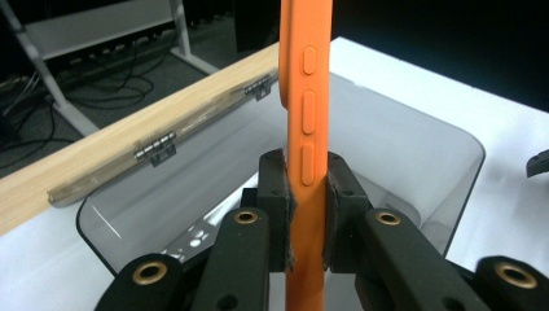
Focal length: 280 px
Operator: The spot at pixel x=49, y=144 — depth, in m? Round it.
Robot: 1.26 m
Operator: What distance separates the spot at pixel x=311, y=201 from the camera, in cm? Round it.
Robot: 9 cm
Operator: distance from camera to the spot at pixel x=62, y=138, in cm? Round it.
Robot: 129 cm
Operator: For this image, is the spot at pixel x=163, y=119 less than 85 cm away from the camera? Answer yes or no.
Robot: yes
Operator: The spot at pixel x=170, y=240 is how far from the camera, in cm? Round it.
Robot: 24 cm
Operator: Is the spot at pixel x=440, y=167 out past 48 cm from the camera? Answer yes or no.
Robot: no
